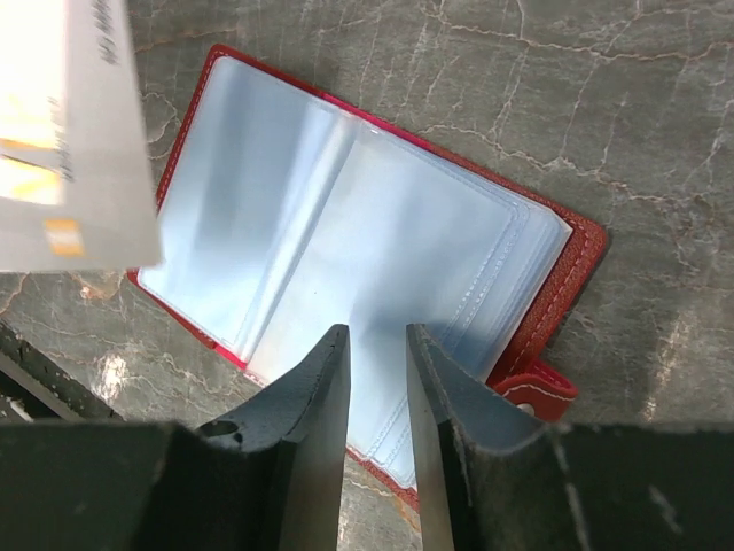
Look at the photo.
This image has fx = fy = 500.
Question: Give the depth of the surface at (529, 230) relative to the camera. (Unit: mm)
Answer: 139 mm.

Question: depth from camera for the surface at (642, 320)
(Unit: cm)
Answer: 13.0 cm.

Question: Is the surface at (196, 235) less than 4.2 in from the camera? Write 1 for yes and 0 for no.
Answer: 0

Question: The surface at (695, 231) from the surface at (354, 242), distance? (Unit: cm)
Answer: 9.6 cm.

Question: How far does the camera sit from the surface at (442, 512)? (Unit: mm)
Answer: 74 mm.

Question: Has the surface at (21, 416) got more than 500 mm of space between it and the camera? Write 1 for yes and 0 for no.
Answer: 0

